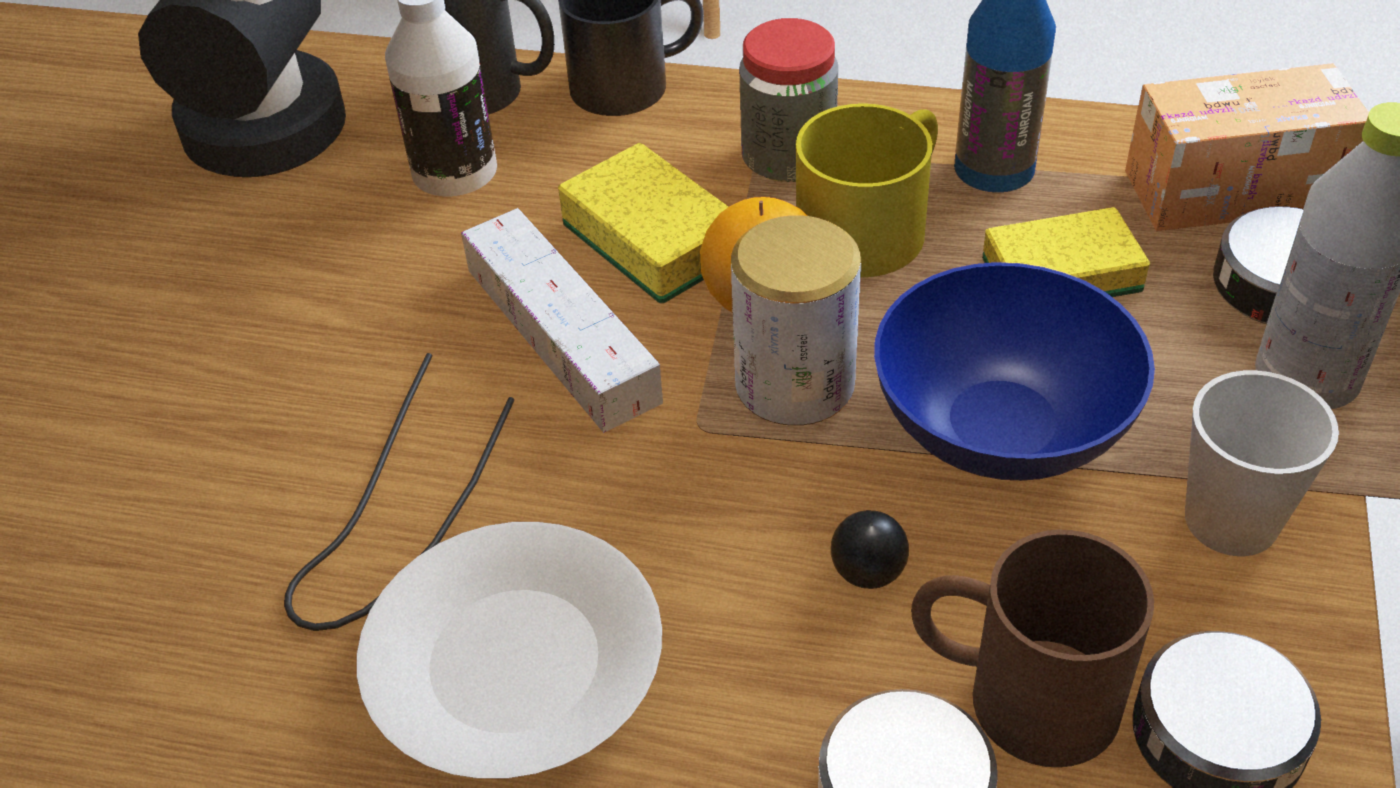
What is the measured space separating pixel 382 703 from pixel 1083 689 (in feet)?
1.15

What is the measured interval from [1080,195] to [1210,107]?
105mm

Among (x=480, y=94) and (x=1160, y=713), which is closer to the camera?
(x=1160, y=713)

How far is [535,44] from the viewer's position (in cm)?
254.5

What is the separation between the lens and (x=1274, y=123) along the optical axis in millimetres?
987

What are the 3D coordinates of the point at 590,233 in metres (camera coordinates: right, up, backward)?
(-0.074, 0.109, -1.032)

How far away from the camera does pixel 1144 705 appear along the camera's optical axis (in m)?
0.74

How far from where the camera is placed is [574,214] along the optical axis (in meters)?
1.04

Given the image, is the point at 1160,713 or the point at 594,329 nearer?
the point at 1160,713

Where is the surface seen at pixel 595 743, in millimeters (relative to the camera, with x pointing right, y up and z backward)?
(-52, -174, -756)

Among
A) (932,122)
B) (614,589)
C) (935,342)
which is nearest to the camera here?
(614,589)

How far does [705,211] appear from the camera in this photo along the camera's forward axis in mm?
1011

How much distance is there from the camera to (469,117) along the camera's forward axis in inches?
41.46

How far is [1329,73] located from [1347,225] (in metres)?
0.25

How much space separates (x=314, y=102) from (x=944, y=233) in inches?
18.47

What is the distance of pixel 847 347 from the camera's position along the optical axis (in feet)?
2.92

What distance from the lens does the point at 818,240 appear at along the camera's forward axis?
2.863 ft
